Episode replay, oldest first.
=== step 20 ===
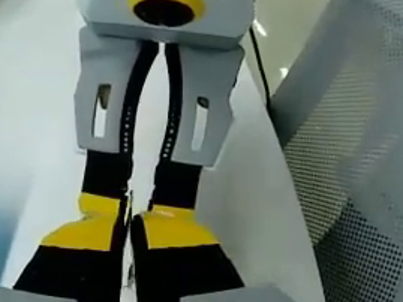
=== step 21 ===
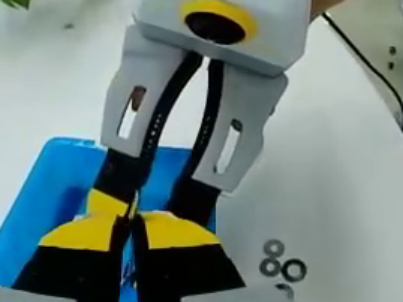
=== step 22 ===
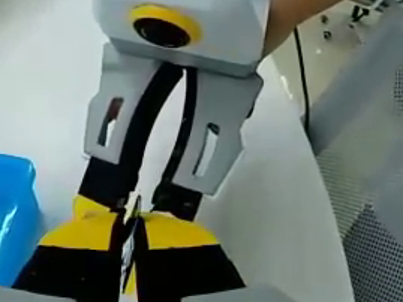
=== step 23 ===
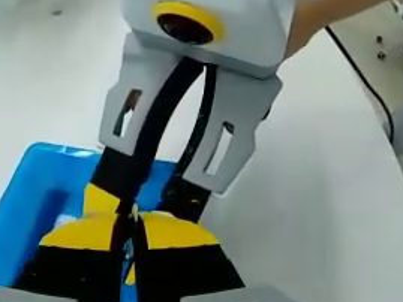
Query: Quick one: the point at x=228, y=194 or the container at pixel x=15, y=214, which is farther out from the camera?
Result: The point at x=228, y=194 is the farther one.
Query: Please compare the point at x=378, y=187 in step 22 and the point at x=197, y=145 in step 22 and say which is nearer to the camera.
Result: Looks like the point at x=197, y=145 in step 22.
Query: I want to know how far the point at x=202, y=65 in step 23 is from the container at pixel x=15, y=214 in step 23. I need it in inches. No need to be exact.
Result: Around 6 in, point to point.
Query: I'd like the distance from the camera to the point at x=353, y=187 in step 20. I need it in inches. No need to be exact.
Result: Maybe 9 in.
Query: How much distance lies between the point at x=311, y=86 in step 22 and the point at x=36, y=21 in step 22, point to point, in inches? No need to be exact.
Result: Around 64 in.
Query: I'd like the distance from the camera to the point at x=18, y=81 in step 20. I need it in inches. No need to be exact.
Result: About 13 in.
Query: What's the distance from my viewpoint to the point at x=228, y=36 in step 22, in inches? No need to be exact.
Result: 4 in or so.
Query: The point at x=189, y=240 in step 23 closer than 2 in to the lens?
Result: no
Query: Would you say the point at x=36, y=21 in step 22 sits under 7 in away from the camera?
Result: no
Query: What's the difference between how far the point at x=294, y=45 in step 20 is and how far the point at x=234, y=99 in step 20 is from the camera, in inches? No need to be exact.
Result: Around 65 in deeper.
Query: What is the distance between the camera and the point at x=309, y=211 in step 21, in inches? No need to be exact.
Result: Looks like 10 in.
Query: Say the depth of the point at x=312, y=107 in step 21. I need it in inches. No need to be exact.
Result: The depth is 14 in.
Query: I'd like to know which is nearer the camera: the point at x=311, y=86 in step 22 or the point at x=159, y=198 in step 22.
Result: The point at x=159, y=198 in step 22 sits closer.
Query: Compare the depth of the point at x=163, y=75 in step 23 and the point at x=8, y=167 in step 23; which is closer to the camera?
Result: The point at x=163, y=75 in step 23 is closer to the camera.
